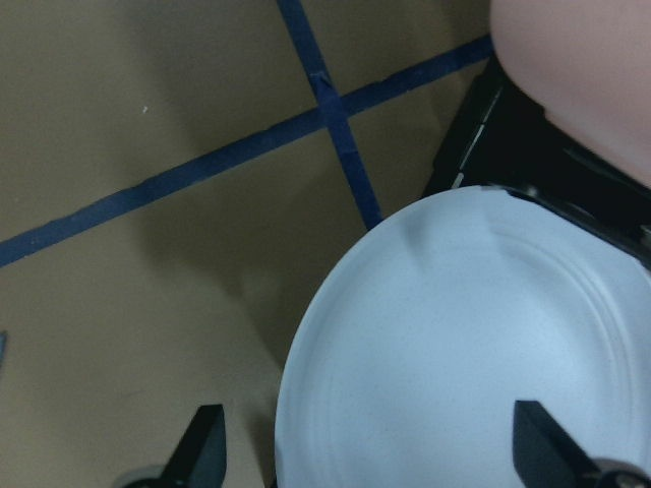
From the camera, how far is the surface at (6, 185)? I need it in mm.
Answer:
196 mm.
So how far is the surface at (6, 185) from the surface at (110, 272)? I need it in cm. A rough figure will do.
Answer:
5 cm.
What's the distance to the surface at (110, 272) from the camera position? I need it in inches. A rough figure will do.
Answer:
8 in.
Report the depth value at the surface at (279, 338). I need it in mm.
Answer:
231 mm.
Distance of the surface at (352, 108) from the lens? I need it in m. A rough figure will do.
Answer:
0.22 m.
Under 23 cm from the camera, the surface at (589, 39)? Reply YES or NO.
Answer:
YES.
